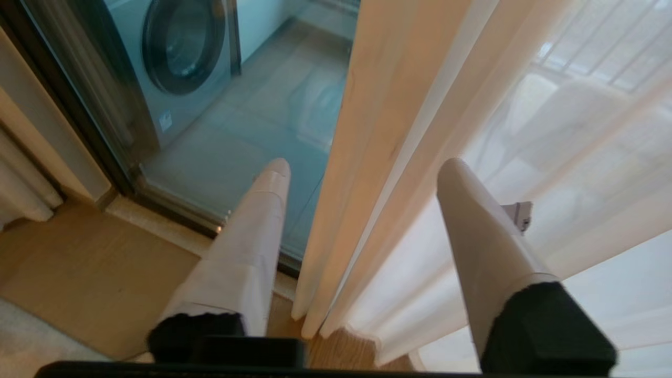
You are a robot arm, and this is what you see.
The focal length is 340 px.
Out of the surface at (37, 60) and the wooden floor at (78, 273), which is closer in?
the surface at (37, 60)
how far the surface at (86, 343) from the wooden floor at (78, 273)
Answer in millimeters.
My estimate is 261 millimeters.
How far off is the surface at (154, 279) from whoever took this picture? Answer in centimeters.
123.1 centimeters or so.
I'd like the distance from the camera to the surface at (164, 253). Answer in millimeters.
Around 1302 millimeters.
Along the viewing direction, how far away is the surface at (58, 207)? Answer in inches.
Roughly 51.0 inches.
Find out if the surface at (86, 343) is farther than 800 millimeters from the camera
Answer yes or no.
yes
